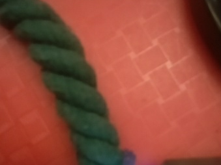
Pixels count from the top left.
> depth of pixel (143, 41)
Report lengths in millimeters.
Roughly 77 millimeters.
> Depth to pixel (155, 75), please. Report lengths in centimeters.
Pixel (155, 75) sits about 7.4 centimeters away.
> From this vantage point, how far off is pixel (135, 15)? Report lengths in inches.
It's 3.1 inches away.
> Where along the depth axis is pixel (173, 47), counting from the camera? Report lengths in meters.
Roughly 0.076 meters from the viewpoint.
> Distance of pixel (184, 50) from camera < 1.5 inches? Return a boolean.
false
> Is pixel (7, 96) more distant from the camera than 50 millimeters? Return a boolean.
true
